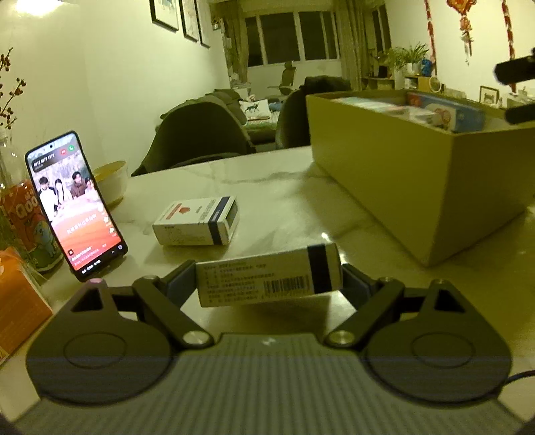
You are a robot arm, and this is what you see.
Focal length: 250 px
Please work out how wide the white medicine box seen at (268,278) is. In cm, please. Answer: approx. 2.6 cm
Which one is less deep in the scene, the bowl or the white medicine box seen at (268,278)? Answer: the white medicine box
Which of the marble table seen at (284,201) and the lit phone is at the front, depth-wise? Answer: the lit phone
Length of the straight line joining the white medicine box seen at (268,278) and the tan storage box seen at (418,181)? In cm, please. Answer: approx. 13.1 cm
